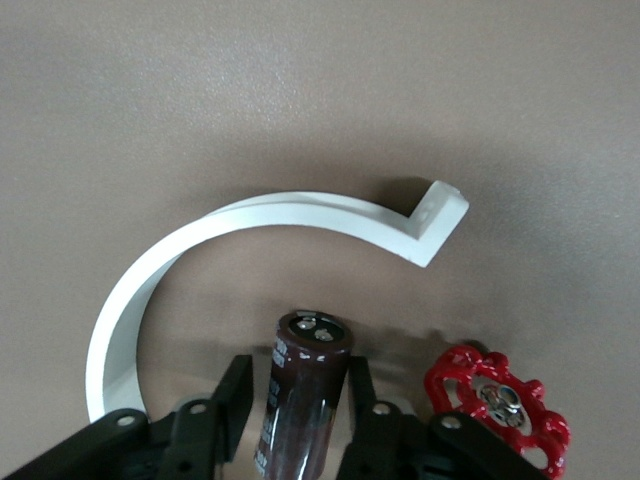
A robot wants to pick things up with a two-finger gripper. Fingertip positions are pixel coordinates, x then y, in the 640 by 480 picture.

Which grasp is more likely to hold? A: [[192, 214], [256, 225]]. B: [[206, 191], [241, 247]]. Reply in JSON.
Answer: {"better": "B", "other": "too_narrow"}

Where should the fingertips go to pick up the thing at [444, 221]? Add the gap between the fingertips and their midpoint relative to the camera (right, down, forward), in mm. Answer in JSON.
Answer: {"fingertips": [[192, 185], [241, 257]], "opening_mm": 32, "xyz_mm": [-40, -8, 147]}

